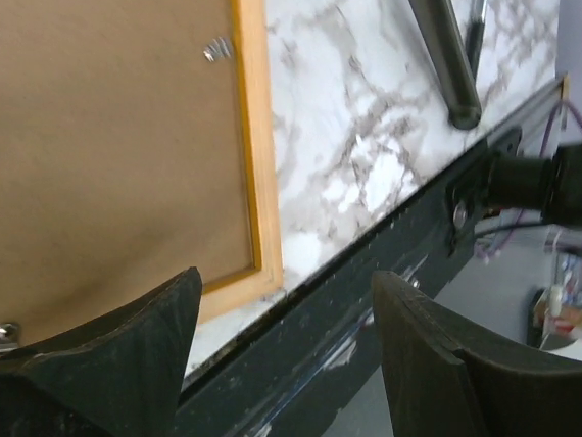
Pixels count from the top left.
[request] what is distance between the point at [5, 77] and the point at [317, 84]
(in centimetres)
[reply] Close to 16.6 cm.
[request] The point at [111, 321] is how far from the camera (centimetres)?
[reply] About 9.6 cm.
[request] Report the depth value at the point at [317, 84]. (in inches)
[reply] I'd estimate 10.0 in.
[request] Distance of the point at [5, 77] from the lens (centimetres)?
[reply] 13.8 cm from the camera.
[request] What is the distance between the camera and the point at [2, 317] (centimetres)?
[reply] Close to 14.9 cm.
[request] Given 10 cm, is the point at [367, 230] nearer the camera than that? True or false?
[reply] False
